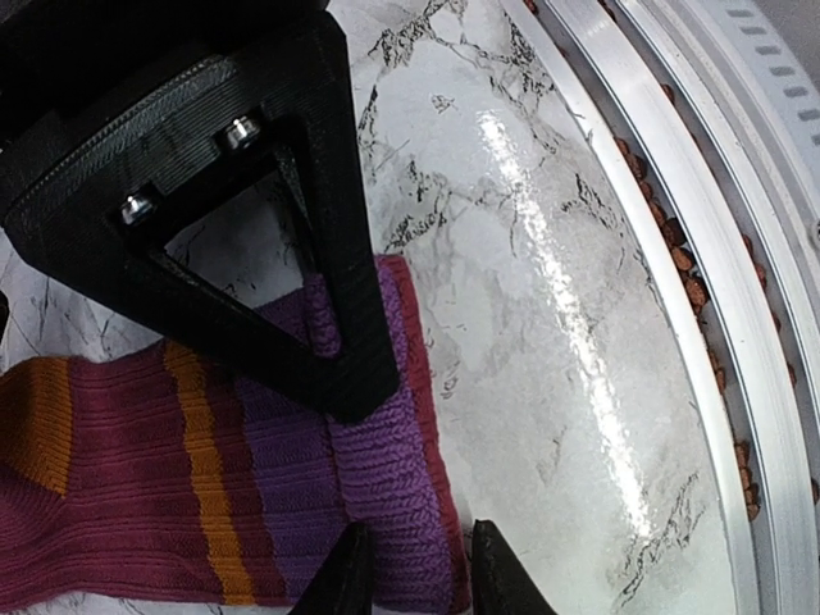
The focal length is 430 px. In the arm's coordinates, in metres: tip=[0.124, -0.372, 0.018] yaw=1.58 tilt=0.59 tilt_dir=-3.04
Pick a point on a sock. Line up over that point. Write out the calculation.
Sock: at (163, 479)
Going straight down, the gripper lands at: (422, 541)
Offset right in the image ≈ -0.076 m
Offset up in the image ≈ 0.009 m
Image right, in the arm's axes = (cos(yaw), sin(yaw)) = (cos(1.58), sin(1.58)) = (-0.009, 1.000)
Image up, in the arm's axes = (-sin(yaw), cos(yaw)) = (-1.000, -0.009)
Move = offset right × image right + offset up × image up = -0.076 × (-0.009, 1.000) + 0.009 × (-1.000, -0.009) = (-0.008, -0.076) m
Target = tip + move = (0.124, -0.372) + (-0.008, -0.076) = (0.116, -0.448) m
Length of the move = √((-0.008)² + (-0.076)²) = 0.076 m
Lined up to begin with (within 0.02 m)? 0.076 ≥ 0.02, so no
